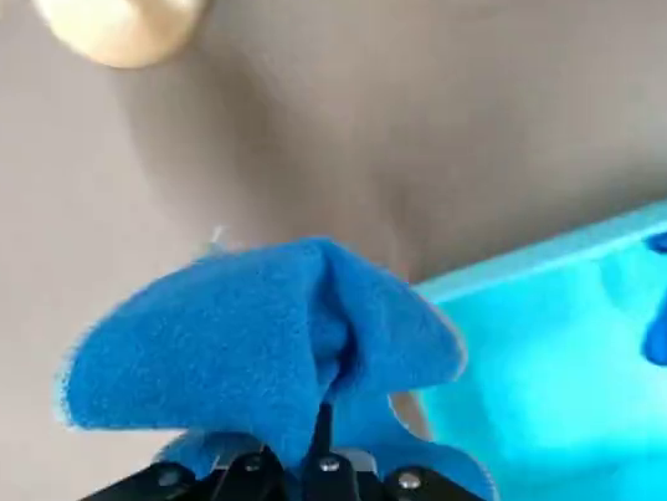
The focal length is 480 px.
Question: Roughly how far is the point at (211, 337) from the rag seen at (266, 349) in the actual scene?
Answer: 14 mm.

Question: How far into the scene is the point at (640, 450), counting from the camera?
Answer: 418 mm.

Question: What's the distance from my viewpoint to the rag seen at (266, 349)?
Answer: 121 mm.

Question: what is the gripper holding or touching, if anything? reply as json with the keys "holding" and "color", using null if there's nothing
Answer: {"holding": "cloth", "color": "blue"}

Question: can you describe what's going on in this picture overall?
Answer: a black gripper is pinching a fuzzy blue cloth over a plain greyish-beige surface. there's a bright turquoise tray or bin on the right with something darker blue in it, and part of a pale, rounded, wood-coloured object shows at the top left. the picture is a bit blurry.

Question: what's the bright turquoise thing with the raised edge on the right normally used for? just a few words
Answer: holding or carrying things

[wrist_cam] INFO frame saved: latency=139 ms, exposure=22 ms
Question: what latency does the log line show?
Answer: the latency was 139 ms.

